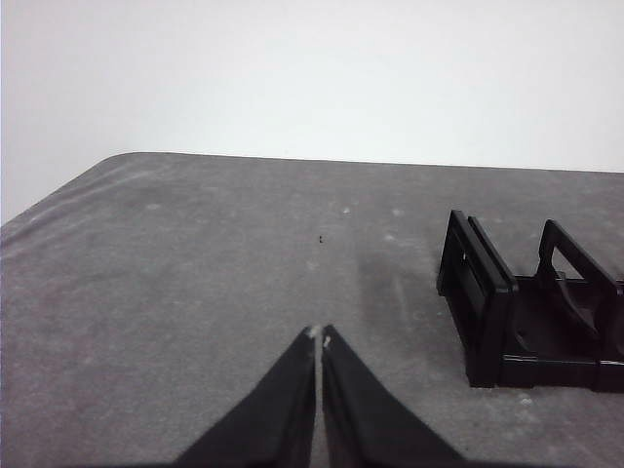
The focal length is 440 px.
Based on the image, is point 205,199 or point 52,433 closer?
point 52,433

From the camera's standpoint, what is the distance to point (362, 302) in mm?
379

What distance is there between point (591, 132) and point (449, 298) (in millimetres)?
487

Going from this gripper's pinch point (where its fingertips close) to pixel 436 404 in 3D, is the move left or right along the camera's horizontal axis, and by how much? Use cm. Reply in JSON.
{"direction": "right", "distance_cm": 7.4}

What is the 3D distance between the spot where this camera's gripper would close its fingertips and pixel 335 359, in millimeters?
23

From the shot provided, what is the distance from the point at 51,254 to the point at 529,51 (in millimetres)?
665

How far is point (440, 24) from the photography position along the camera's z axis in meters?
0.63

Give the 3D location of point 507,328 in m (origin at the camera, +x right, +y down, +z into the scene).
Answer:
(0.118, 0.058, 0.278)

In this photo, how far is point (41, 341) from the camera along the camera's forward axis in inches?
12.85

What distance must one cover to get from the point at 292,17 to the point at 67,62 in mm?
350

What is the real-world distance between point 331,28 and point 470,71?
0.702 feet

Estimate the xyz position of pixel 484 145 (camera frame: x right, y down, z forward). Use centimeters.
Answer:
(26.2, -14.1, 70.6)

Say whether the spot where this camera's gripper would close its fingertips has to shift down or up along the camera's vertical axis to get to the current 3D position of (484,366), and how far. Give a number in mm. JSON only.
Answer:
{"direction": "down", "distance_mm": 57}

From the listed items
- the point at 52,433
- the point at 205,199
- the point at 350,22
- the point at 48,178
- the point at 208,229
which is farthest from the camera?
the point at 48,178

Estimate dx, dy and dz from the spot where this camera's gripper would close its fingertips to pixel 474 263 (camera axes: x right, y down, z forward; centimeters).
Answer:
(10.7, -0.9, 18.6)

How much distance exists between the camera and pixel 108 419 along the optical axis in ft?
0.88

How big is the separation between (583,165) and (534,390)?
21.46 inches

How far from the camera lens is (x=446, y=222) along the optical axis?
1.734 feet

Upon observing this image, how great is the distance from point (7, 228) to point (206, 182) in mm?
237

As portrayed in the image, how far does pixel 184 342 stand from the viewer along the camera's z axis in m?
0.33

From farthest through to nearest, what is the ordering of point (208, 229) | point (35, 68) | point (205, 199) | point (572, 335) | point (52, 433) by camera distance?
1. point (35, 68)
2. point (205, 199)
3. point (208, 229)
4. point (572, 335)
5. point (52, 433)

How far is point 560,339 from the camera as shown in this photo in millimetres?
338

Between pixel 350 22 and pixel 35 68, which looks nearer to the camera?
pixel 350 22

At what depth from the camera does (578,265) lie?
0.32m

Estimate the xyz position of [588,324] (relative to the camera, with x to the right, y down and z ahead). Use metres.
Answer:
(0.194, 0.064, 0.320)

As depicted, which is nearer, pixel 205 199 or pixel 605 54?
pixel 205 199

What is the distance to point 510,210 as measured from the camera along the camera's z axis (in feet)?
1.86
